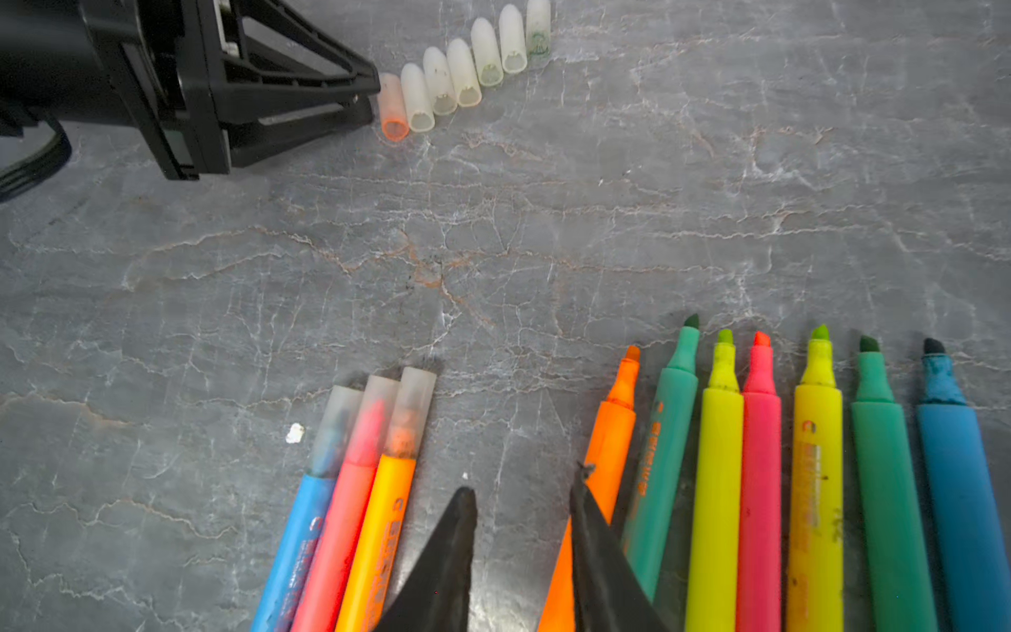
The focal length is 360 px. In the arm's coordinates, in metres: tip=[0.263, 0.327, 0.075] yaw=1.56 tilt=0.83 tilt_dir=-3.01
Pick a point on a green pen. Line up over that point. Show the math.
Green pen: at (647, 523)
Where the gripper would land: (536, 483)
Offset right in the image ~ 0.042 m
Offset up in the image ~ -0.012 m
Image right, in the arm's axes = (cos(yaw), sin(yaw)) = (cos(1.56), sin(1.56)) = (0.011, 1.000)
Image up, in the arm's axes = (-sin(yaw), cos(yaw)) = (-1.000, 0.011)
Move = offset right * image right + offset up * image up = 0.042 * (0.011, 1.000) + (-0.012) * (-1.000, 0.011) = (0.012, 0.042) m
Target = tip + move = (0.263, 0.327) + (0.012, 0.042) = (0.275, 0.369) m
Distance to move = sqrt(0.012**2 + 0.042**2) = 0.044 m
Lined up before the move (within 0.02 m)? 0.044 >= 0.02, so no
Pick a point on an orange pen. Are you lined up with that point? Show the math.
Orange pen: at (616, 415)
Where the gripper would land: (536, 483)
Offset right in the image ~ 0.035 m
Offset up in the image ~ 0.024 m
Image right, in the arm's axes = (cos(yaw), sin(yaw)) = (cos(1.56), sin(1.56)) = (0.011, 1.000)
Image up, in the arm's axes = (-sin(yaw), cos(yaw)) = (-1.000, 0.011)
Move = offset right * image right + offset up * image up = 0.035 * (0.011, 1.000) + 0.024 * (-1.000, 0.011) = (-0.024, 0.035) m
Target = tip + move = (0.263, 0.327) + (-0.024, 0.035) = (0.239, 0.362) m
Distance to move = sqrt((-0.024)**2 + 0.035**2) = 0.042 m
Lined up (within 0.02 m)? 0.042 >= 0.02, so no
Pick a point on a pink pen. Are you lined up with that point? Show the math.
Pink pen: at (763, 409)
Where the gripper would land: (536, 483)
Offset right in the image ~ 0.092 m
Offset up in the image ~ 0.026 m
Image right, in the arm's axes = (cos(yaw), sin(yaw)) = (cos(1.56), sin(1.56)) = (0.011, 1.000)
Image up, in the arm's axes = (-sin(yaw), cos(yaw)) = (-1.000, 0.011)
Move = offset right * image right + offset up * image up = 0.092 * (0.011, 1.000) + 0.026 * (-1.000, 0.011) = (-0.025, 0.092) m
Target = tip + move = (0.263, 0.327) + (-0.025, 0.092) = (0.238, 0.419) m
Distance to move = sqrt((-0.025)**2 + 0.092**2) = 0.095 m
Lined up (within 0.02 m)? 0.095 >= 0.02, so no
